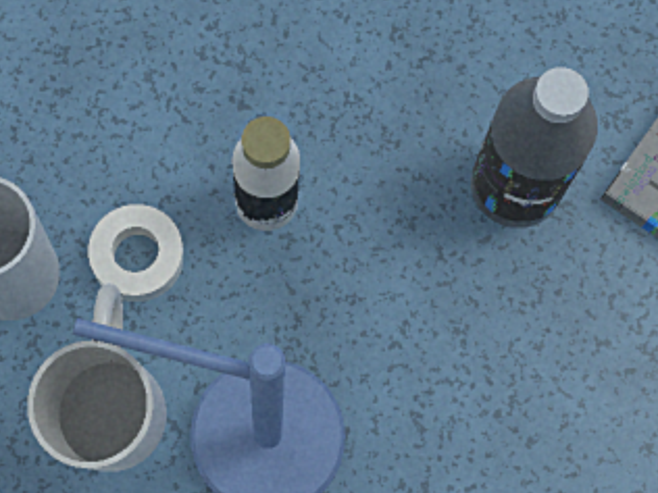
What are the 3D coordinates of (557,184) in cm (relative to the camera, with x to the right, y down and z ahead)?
(14.2, -4.0, 93.5)

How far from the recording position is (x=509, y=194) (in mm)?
963

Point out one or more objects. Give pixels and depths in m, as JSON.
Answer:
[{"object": "bottle", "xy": [534, 148], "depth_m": 0.897}, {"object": "mug", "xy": [96, 400], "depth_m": 0.861}]

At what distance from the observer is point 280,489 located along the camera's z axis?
952mm

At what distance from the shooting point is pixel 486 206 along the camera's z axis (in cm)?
101.0

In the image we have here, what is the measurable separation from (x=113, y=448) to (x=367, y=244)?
24.9 cm

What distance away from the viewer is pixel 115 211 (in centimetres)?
99.4

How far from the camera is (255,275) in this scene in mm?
1005

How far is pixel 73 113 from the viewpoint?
103.2cm

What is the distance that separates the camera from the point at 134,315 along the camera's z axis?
3.260 feet

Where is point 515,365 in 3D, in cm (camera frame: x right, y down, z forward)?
(12.3, 7.8, 99.5)

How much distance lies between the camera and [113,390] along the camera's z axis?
862 mm
